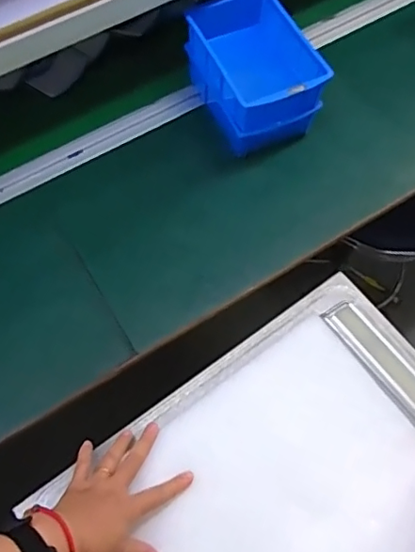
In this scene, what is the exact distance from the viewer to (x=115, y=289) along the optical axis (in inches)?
27.84

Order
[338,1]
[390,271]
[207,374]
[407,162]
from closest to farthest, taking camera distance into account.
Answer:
1. [207,374]
2. [407,162]
3. [338,1]
4. [390,271]

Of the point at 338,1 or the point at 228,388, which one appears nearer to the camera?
the point at 228,388

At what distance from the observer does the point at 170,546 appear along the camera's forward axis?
1.887 ft

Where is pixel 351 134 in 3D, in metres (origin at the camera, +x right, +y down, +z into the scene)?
(0.217, -0.216, 0.814)

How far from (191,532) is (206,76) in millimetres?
581

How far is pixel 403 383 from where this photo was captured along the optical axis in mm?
651

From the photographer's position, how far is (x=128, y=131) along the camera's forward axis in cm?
80.6

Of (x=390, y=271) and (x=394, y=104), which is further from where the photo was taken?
(x=390, y=271)

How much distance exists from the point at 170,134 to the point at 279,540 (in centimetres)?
54.9

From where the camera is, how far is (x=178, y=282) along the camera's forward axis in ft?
2.319

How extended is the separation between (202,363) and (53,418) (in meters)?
0.189

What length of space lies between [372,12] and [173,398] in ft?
2.344

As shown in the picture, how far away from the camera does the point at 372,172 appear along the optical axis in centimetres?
77.8

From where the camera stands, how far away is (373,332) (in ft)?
2.236

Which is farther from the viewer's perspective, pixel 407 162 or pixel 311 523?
pixel 407 162

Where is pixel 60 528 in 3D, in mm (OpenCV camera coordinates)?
(-130, 221, 484)

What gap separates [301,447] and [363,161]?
414 millimetres

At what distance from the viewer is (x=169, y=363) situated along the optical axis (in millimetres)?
665

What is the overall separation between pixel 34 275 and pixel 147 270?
152 mm

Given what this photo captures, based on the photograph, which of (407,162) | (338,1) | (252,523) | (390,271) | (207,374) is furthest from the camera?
(390,271)

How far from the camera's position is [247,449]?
61.5cm

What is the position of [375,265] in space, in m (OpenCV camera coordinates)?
(0.394, -0.027, 1.295)
